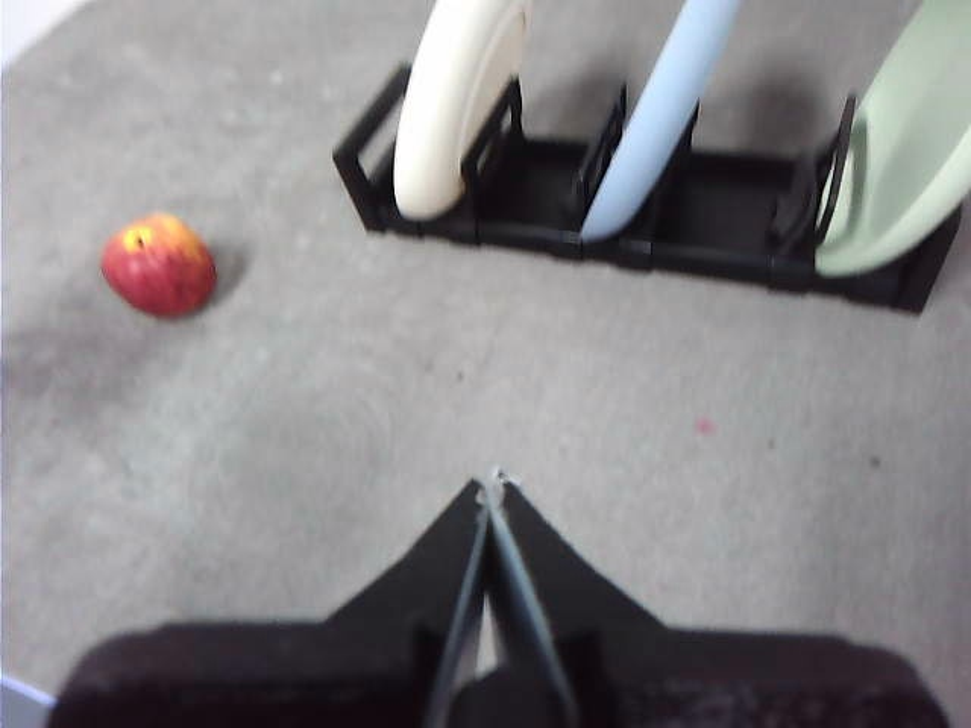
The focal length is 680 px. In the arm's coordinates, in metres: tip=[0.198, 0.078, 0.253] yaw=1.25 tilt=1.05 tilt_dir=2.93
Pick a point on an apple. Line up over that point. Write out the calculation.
Apple: pixel (157, 264)
Where the gripper would land: below the image
Offset right in the image ≈ -0.281 m
Offset up in the image ≈ 0.297 m
Image right, in the arm's axes = (cos(yaw), sin(yaw)) = (cos(1.25), sin(1.25)) = (0.315, 0.949)
Image up, in the arm's axes = (-sin(yaw), cos(yaw)) = (-0.949, 0.315)
Move = offset right × image right + offset up × image up = -0.281 × (0.315, 0.949) + 0.297 × (-0.949, 0.315) = (-0.370, -0.173) m
New position = tip + move = (0.198, 0.078) + (-0.370, -0.173) = (-0.172, -0.095) m
Distance to move = √((-0.370)² + (-0.173)²) = 0.408 m
Lined up to begin with (within 0.02 m)? 0.408 ≥ 0.02, so no
